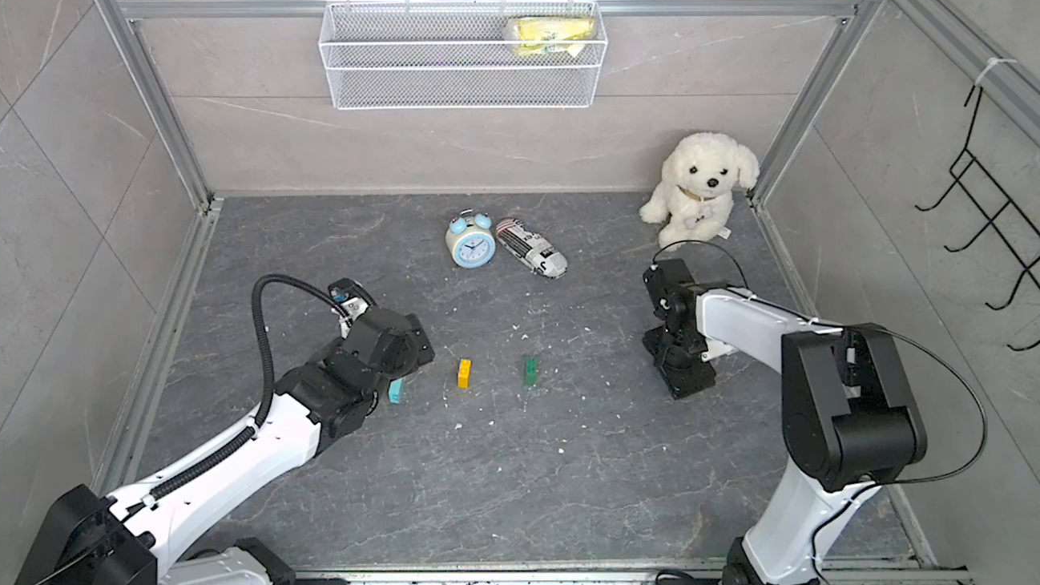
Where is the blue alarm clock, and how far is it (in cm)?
(471, 241), 106.8 cm
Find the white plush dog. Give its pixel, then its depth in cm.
(694, 199), 106.3 cm
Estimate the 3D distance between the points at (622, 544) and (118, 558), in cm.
64.5
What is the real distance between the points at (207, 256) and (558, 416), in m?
0.73
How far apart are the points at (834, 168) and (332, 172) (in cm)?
95.2
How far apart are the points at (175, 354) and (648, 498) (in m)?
0.79
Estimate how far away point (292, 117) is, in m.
1.12
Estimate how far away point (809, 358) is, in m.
0.51
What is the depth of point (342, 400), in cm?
58.8
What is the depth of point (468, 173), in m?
1.23
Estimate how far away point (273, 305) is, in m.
1.06
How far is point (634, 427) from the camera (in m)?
0.91
